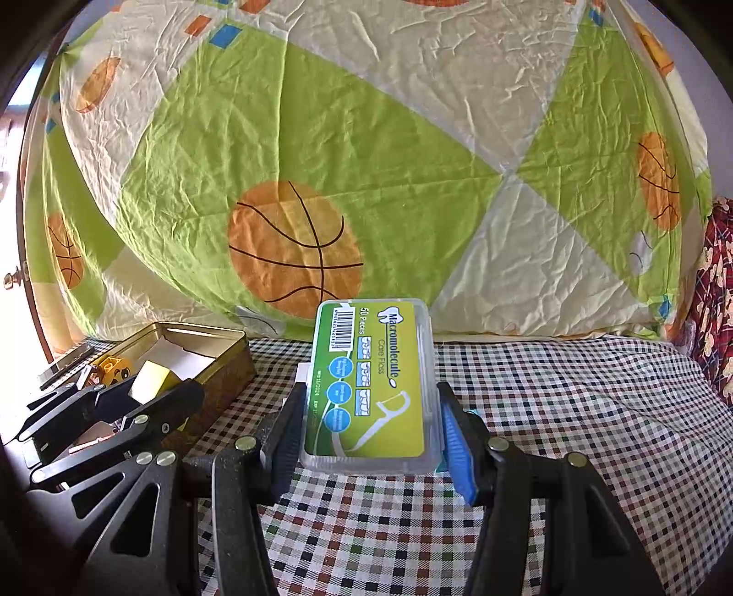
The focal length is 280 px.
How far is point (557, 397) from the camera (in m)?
0.230
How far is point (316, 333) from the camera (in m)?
0.121
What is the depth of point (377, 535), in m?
0.135
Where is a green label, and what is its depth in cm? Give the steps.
Pixel: (365, 400)
Opposite edges: (310, 379), (419, 379)
Size in the image = 419 - 310 = 109 px
Actual size ≈ 4.2 cm
Distance = focal length · actual size / size in the image = 280 · 4.2 / 109 = 10.8 cm
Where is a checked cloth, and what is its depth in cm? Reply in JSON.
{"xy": [337, 537], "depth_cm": 13.4}
